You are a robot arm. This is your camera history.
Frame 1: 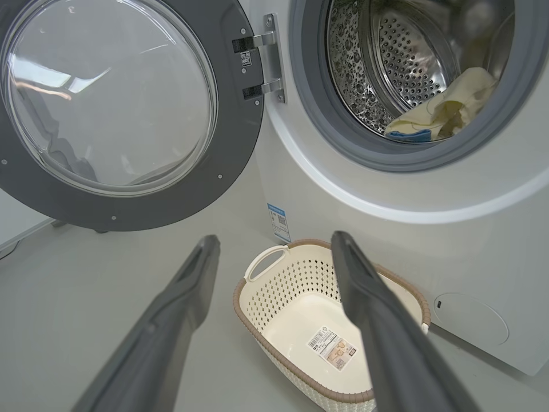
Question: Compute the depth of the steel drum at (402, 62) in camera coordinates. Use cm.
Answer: 61.5 cm

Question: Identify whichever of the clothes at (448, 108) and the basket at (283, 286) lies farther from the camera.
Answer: the basket

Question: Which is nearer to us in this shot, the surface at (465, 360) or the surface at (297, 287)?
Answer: the surface at (465, 360)

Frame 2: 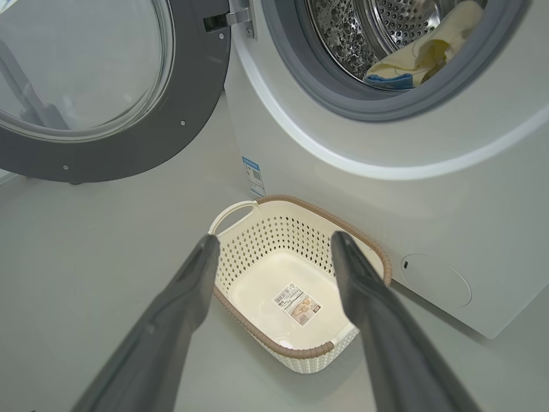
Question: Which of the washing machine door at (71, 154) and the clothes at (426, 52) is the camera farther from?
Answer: the washing machine door

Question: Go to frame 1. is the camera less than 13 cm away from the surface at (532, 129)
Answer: nope

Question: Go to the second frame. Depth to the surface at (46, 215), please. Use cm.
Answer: 86.1 cm

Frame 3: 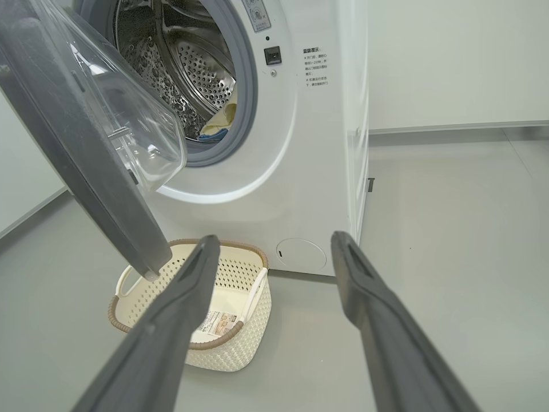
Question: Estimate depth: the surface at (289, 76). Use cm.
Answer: 38.2 cm

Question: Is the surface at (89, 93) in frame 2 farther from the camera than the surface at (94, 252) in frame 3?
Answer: nope

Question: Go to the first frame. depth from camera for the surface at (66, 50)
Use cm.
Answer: 35.0 cm

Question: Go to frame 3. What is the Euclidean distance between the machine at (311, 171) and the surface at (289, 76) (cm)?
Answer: 14.6 cm

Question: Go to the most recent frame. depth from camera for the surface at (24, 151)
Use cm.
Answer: 110.2 cm

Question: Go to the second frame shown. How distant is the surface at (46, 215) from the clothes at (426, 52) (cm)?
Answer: 106.7 cm

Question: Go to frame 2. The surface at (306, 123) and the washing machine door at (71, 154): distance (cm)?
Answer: 38.2 cm

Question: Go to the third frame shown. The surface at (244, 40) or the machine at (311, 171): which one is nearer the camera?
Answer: the surface at (244, 40)

